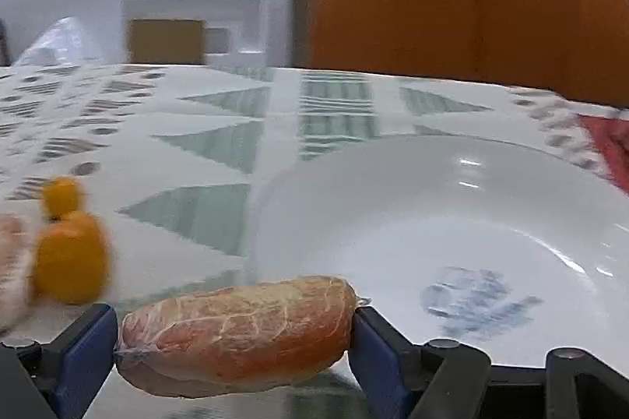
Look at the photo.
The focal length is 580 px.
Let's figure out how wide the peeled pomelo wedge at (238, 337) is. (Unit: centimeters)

2.4

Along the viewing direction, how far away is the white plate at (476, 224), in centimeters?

29.7

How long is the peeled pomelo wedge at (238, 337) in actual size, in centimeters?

5.2

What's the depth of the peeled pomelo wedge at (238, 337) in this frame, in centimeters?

11.9

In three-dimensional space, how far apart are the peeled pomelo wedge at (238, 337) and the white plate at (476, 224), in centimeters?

22.0

